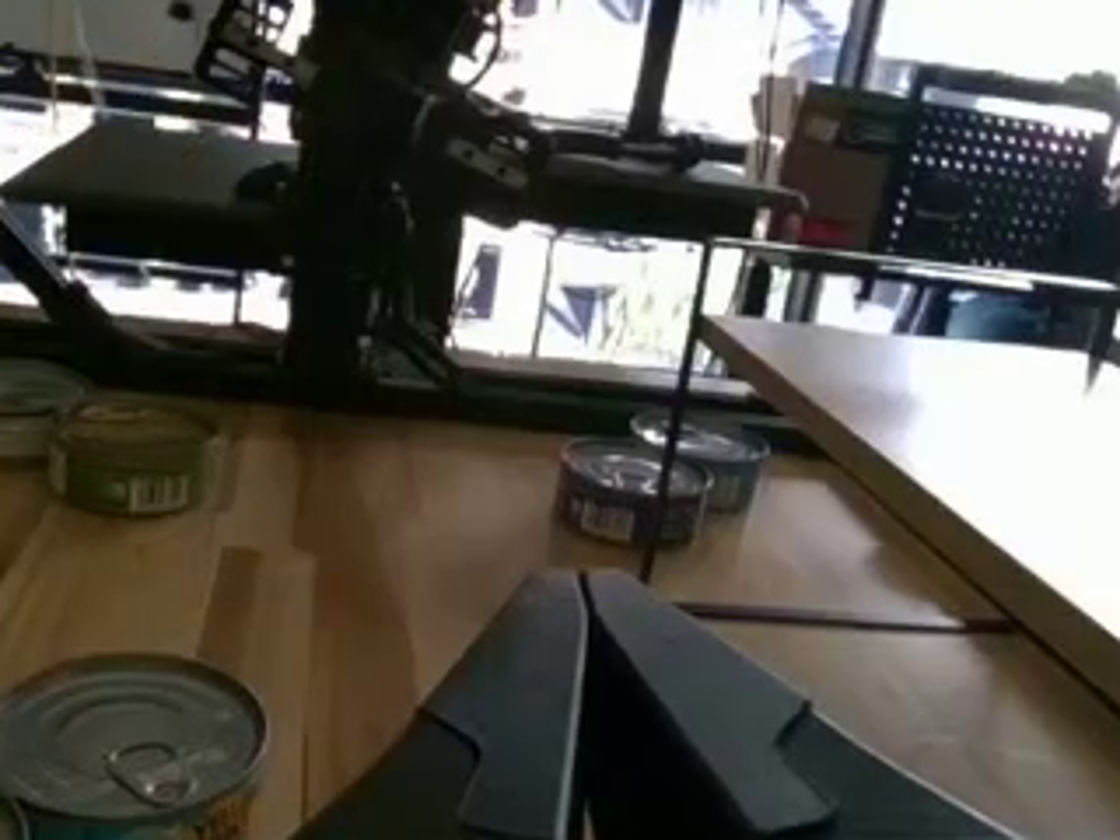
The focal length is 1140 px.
- What's the z-distance of the green-labelled can seen at 131,449 from the camera in centimeters? Just the number.
= 55.3
- For this image, determine the depth of the blue-sided tin seen at 124,740. Use centimeters. Just the number.
= 33.9
- Not the length, the width: how wide is the green-labelled can seen at 131,449 in centimeters? Just the number.
= 7.8
